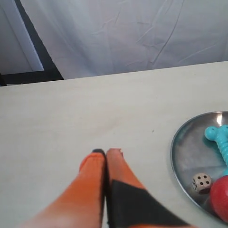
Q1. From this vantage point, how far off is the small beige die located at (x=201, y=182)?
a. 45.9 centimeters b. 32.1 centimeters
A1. a.

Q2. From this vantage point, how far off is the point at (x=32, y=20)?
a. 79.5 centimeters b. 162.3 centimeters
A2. a.

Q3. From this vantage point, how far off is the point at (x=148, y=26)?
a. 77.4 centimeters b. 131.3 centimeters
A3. a.

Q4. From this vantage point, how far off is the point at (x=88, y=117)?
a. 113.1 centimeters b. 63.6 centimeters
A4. b.

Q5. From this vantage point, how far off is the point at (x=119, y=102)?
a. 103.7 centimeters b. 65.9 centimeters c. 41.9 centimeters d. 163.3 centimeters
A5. b.

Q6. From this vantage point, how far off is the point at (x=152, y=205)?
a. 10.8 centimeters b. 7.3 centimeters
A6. b.

